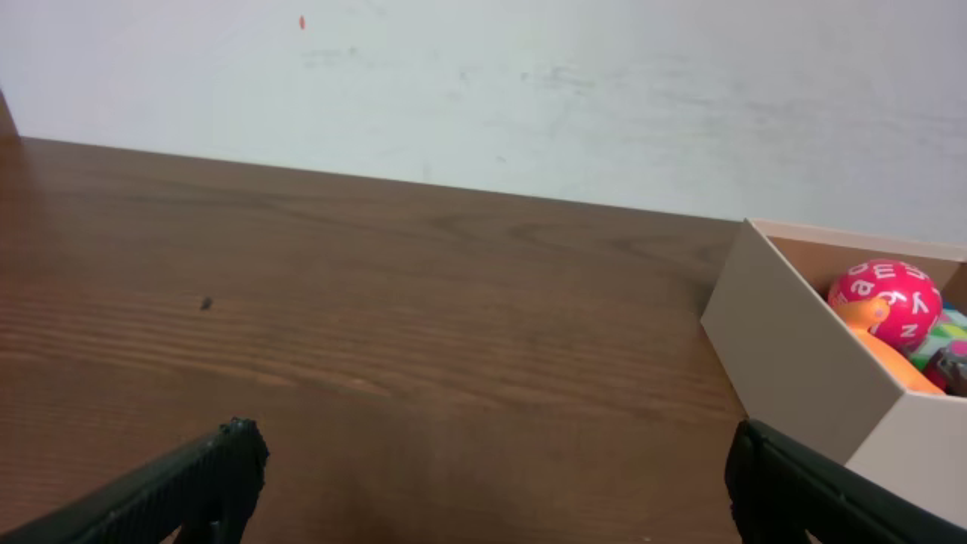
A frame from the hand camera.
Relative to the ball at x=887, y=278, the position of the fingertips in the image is lower.
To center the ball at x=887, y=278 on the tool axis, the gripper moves 271 mm to the right and 76 mm down.
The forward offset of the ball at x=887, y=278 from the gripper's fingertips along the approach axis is 224 mm.
